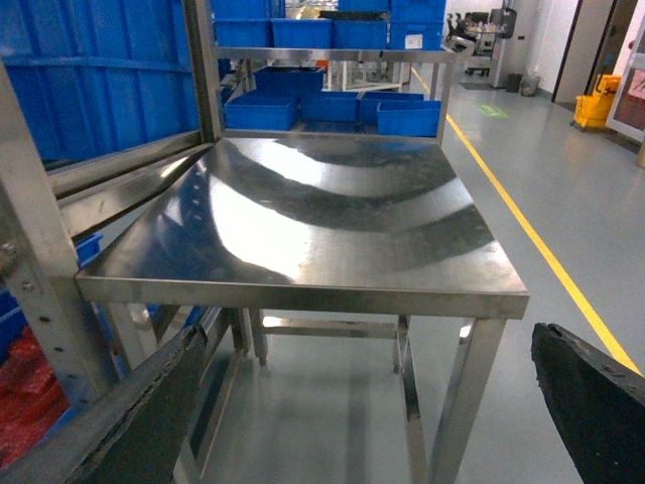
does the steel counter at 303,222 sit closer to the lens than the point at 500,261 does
No.
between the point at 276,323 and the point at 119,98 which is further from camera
point at 276,323
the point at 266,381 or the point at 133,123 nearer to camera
point at 133,123
